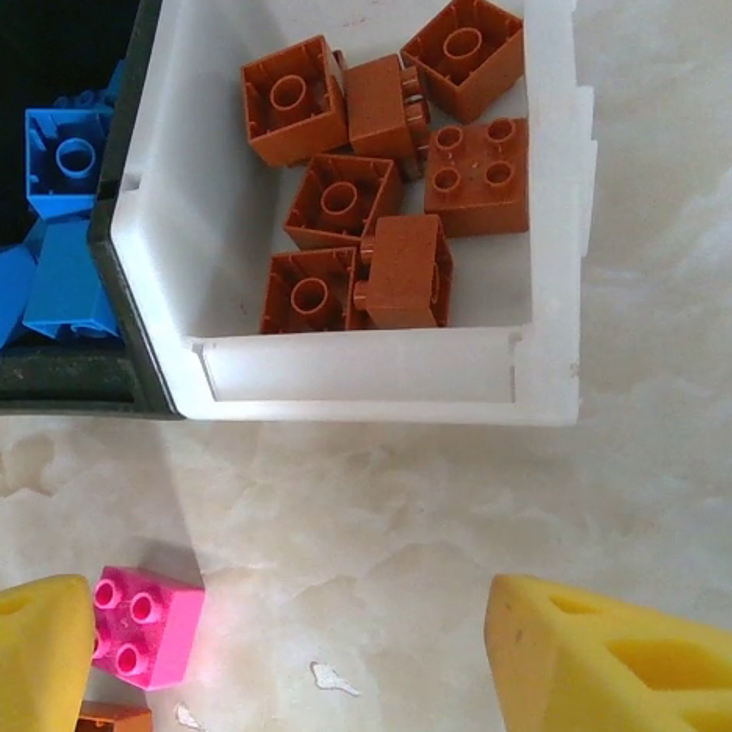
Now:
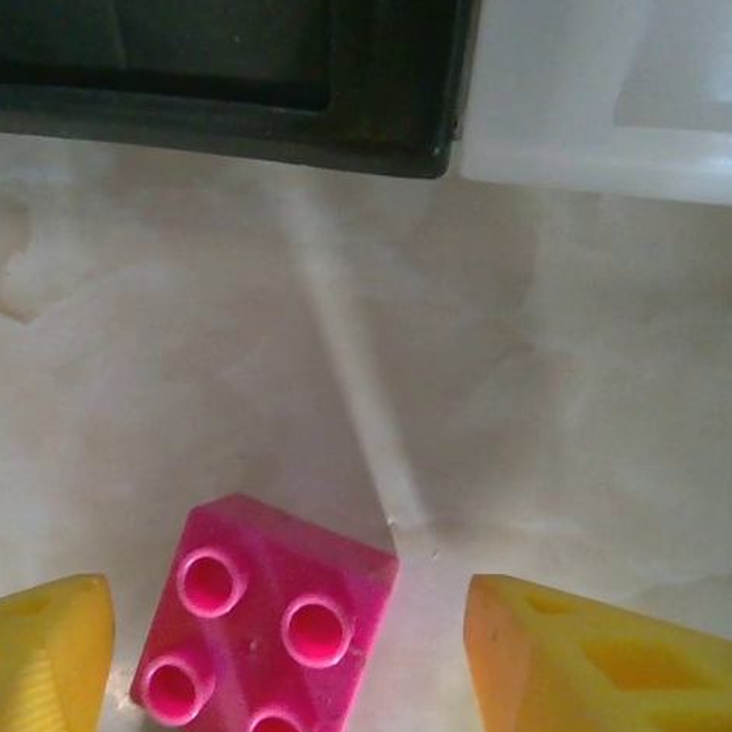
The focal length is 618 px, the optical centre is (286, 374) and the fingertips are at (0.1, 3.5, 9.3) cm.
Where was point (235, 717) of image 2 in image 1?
[114, 651]
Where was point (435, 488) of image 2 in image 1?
[220, 554]
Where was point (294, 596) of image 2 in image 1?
[135, 594]
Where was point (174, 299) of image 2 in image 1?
[113, 478]
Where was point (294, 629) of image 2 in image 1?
[135, 608]
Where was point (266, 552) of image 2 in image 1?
[131, 581]
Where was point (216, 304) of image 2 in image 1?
[130, 478]
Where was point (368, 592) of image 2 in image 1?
[168, 592]
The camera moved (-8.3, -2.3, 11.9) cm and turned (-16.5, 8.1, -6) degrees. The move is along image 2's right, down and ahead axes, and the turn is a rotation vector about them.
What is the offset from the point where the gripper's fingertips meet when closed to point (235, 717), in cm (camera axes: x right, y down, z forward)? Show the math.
Match in image 1: (114, 651)
Lens distortion: small
Corrected for the turn = (114, 651) rotated by (16.5, -8.1, 6) degrees = (14, 443)
Parallax in y = 443 - 717 = -274 px
Pixels from centre = 443 - 374 = 69 px
Depth = (focal length * move down - pixels from centre * move ahead) / parallax = (618 * (-2.3) - 69 * 11.9) / (-274) = (-1421.4 - 821.1) / (-274) = -2242.5 / (-274) = 8.2 cm
Right of the camera = (x - centre x) * depth / focal length = (235 - 286) * 8.2 / 618 = -0.7 cm
Down from the camera = (y - centre y) * depth / focal length = (717 - 374) * 8.2 / 618 = 4.6 cm
From the fingertips = (right, down, depth) - fingertips = (-0.7, 4.6, 8.2) - (0.1, 3.5, 9.3) = (-0.8, 1.1, -1.1) cm
Between the fingers? yes
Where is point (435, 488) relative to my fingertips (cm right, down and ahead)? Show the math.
Match in image 1: (220, 554)
Lens distortion: small
Corrected for the turn = (220, 554) rotated by (16.5, -8.1, 6) degrees = (124, 361)
Parallax in x = 124 - 435 = -311 px
Pixels from centre = 124 - 286 = -162 px
Depth = (focal length * move right - pixels from centre * move ahead) / parallax = (618 * (-8.3) - (-162) * 11.9) / (-311) = (-5129.4 - (-1927.8)) / (-311) = -3201.6 / (-311) = 10.3 cm
Right of the camera = (x - centre x) * depth / focal length = (435 - 286) * 10.3 / 618 = 2.5 cm
Down from the camera = (y - centre y) * depth / focal length = (488 - 374) * 10.3 / 618 = 1.9 cm
From the fingertips = (right, down, depth) - fingertips = (2.5, 1.9, 10.3) - (0.1, 3.5, 9.3) = (2.4, -1.6, 1.0) cm
Between the fingers? no
